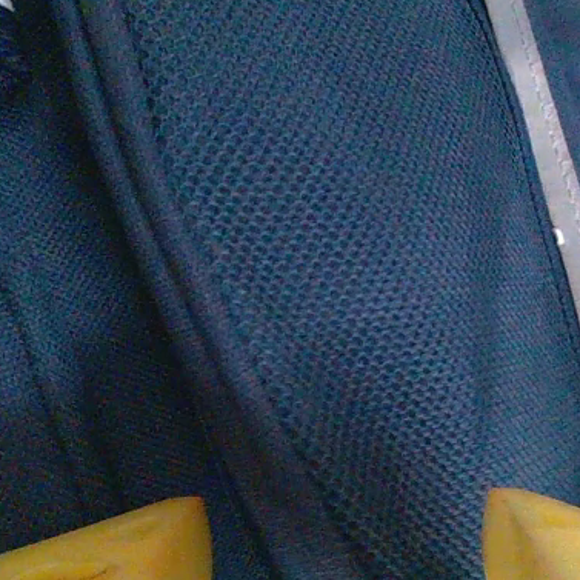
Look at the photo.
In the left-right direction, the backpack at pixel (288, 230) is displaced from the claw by 0.009 m to the left.
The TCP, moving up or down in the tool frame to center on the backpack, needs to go 0.042 m up.
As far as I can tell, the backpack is 0.091 m from the camera.
